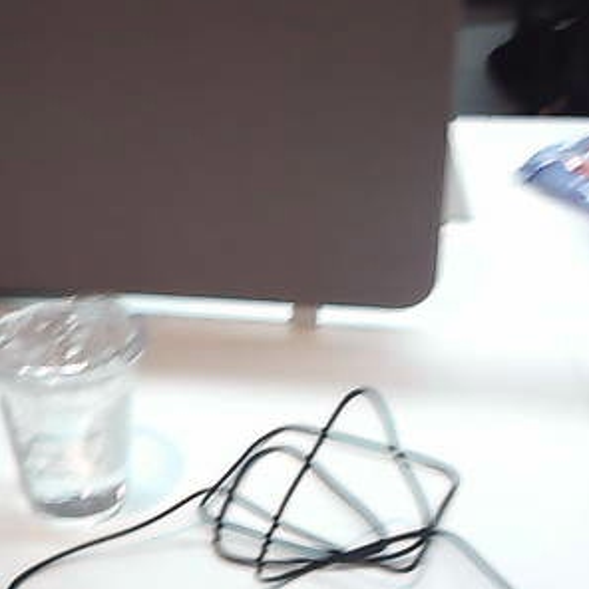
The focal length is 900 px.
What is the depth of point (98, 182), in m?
0.695
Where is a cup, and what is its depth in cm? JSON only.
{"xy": [64, 402], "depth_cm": 46.3}
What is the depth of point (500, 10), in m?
3.467
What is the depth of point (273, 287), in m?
0.710
